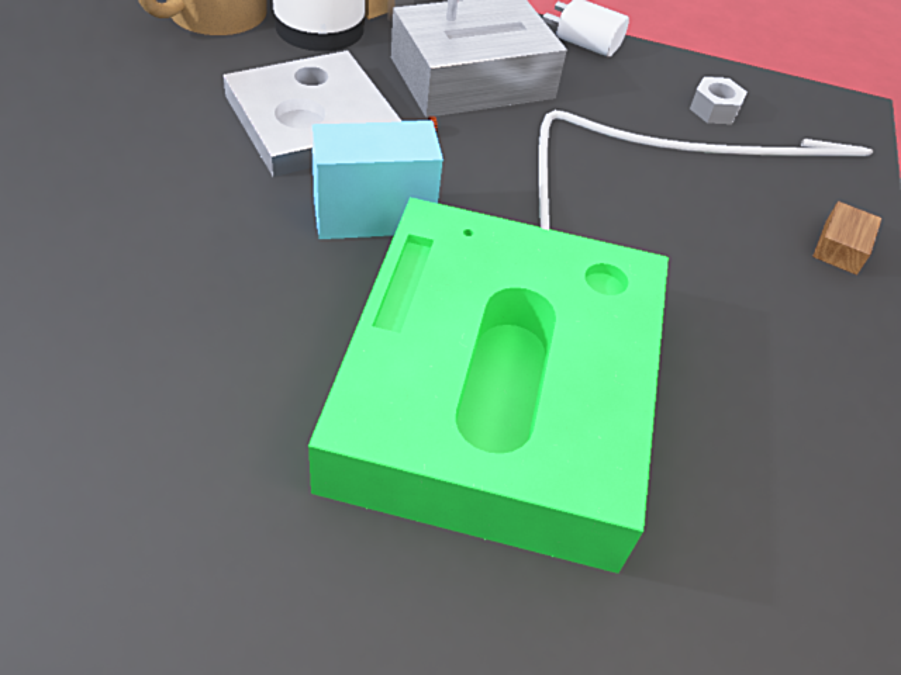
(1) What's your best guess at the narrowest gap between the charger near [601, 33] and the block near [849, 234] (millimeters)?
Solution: 209
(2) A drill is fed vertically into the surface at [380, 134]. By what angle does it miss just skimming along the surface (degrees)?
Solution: 90
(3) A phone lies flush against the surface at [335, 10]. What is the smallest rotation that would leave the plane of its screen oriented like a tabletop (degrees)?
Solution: 90
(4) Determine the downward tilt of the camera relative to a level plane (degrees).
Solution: 50
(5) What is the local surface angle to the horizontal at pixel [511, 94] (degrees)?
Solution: 90
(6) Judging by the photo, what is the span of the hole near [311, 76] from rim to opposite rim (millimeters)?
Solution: 23
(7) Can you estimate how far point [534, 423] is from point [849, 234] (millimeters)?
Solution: 265
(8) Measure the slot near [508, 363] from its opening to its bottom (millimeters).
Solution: 29
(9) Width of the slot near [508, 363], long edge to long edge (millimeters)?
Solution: 35
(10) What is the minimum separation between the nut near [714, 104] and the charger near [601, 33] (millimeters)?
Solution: 74
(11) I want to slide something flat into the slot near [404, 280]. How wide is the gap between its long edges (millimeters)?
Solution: 14
